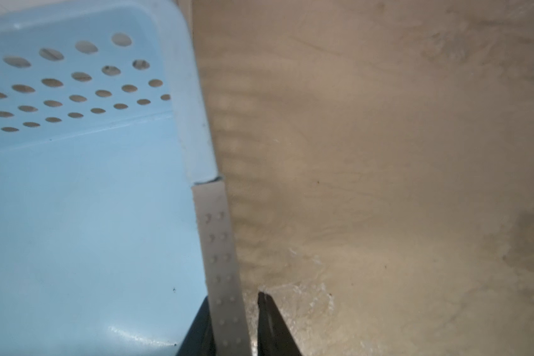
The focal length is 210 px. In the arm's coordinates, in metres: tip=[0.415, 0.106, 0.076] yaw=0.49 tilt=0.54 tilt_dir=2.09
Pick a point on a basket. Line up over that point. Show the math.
Basket: at (191, 131)
Where the gripper would land: (239, 308)
Offset right in the picture ≈ -0.017 m
Offset up in the picture ≈ 0.067 m
Picture right, in the arm's axes = (cos(yaw), sin(yaw)) = (cos(0.49), sin(0.49)) = (0.882, 0.471)
Picture up, in the arm's axes = (-sin(yaw), cos(yaw)) = (-0.471, 0.882)
Move = offset right × picture right + offset up × picture up = -0.017 × (0.882, 0.471) + 0.067 × (-0.471, 0.882) = (-0.047, 0.051) m
New position = tip + move = (0.415, 0.106) + (-0.047, 0.051) = (0.368, 0.157) m
Length of the move = √((-0.047)² + 0.051²) = 0.069 m
Already lined up (within 0.02 m)? 0.069 ≥ 0.02, so no
